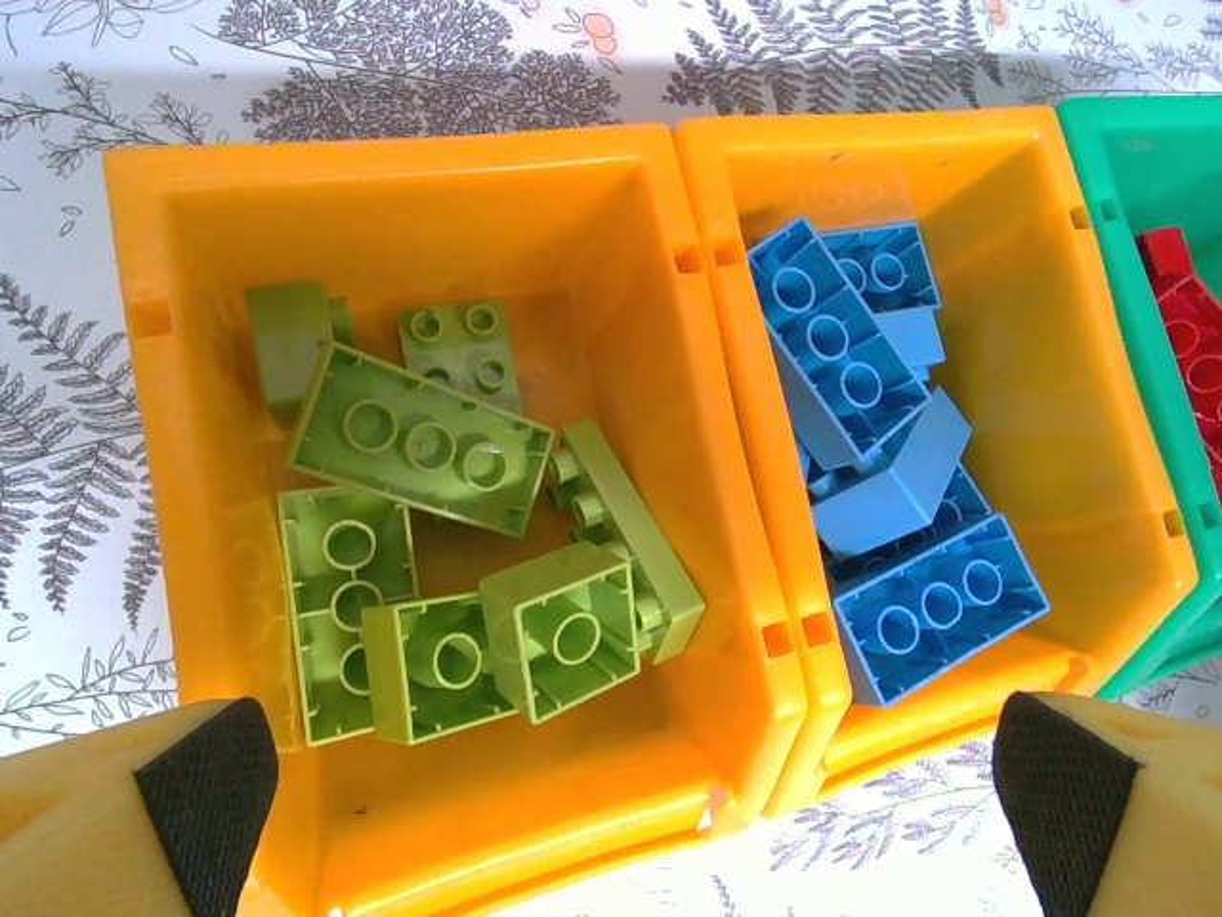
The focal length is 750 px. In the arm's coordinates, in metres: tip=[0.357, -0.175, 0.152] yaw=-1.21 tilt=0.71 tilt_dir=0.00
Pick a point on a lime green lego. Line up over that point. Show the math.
Lime green lego: at (384, 430)
Spot straight below the gripper: (528, 680)
Error right in the picture ~ -0.035 m
Error up in the picture ~ 0.061 m
Picture right, in the arm's axes = (cos(yaw), sin(yaw)) = (cos(-1.21), sin(-1.21)) = (0.353, -0.936)
Picture up, in the arm's axes = (-sin(yaw), cos(yaw)) = (0.936, 0.353)
Move = error right * picture right + error up * picture up = -0.035 * (0.353, -0.936) + 0.061 * (0.936, 0.353) = (0.045, 0.054) m
Goal = tip + move = (0.357, -0.175) + (0.045, 0.054) = (0.402, -0.121) m
Length of the move = sqrt(0.045**2 + 0.054**2) = 0.070 m
Already lined up (within 0.02 m)? 0.070 >= 0.02, so no
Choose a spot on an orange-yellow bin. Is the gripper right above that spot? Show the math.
Orange-yellow bin: at (566, 224)
Spot straight below the gripper: (528, 680)
Error right in the picture ~ 0.008 m
Error up in the picture ~ 0.115 m
Picture right, in the arm's axes = (cos(yaw), sin(yaw)) = (cos(-1.21), sin(-1.21)) = (0.353, -0.936)
Picture up, in the arm's axes = (-sin(yaw), cos(yaw)) = (0.936, 0.353)
Move = error right * picture right + error up * picture up = 0.008 * (0.353, -0.936) + 0.115 * (0.936, 0.353) = (0.110, 0.033) m
Goal = tip + move = (0.357, -0.175) + (0.110, 0.033) = (0.467, -0.142) m
Length of the move = sqrt(0.110**2 + 0.033**2) = 0.115 m
Lined up (within 0.02 m)? 0.115 >= 0.02, so no
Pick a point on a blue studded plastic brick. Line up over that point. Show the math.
Blue studded plastic brick: at (961, 593)
Spot straight below the gripper: (528, 680)
Error right in the picture ~ 0.125 m
Error up in the picture ~ 0.019 m
Picture right, in the arm's axes = (cos(yaw), sin(yaw)) = (cos(-1.21), sin(-1.21)) = (0.353, -0.936)
Picture up, in the arm's axes = (-sin(yaw), cos(yaw)) = (0.936, 0.353)
Move = error right * picture right + error up * picture up = 0.125 * (0.353, -0.936) + 0.019 * (0.936, 0.353) = (0.062, -0.110) m
Goal = tip + move = (0.357, -0.175) + (0.062, -0.110) = (0.419, -0.285) m
Length of the move = sqrt(0.062**2 + (-0.110)**2) = 0.126 m
Already lined up (within 0.02 m)? 0.126 >= 0.02, so no
